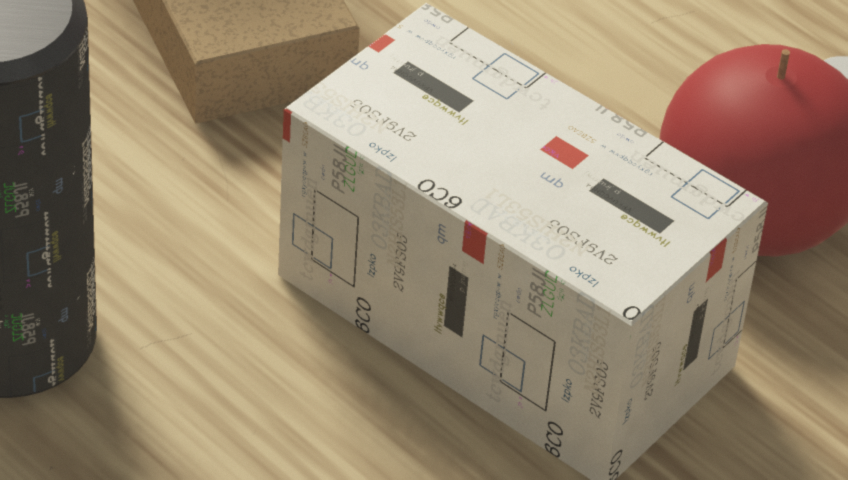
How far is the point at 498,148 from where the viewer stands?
2.809ft

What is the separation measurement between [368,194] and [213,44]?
11.4 cm

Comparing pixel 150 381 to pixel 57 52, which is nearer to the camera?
pixel 57 52

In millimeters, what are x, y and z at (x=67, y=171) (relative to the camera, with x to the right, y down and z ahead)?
(-99, -19, 815)

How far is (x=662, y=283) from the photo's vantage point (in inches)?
32.33

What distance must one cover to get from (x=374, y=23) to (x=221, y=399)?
0.180 m

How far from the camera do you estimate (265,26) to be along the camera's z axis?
0.955 m

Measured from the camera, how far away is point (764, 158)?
0.889m

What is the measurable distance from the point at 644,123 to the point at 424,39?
115mm

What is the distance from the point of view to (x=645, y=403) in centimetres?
85.1

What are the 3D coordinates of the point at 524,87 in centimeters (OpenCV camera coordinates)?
(3.0, -4.6, 87.5)

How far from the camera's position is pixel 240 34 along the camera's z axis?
3.122 ft

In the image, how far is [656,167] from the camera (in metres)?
0.854

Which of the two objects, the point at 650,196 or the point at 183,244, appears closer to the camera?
the point at 650,196

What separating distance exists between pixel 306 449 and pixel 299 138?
0.302 ft

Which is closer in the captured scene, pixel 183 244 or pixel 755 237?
pixel 755 237

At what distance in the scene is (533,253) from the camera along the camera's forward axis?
827mm
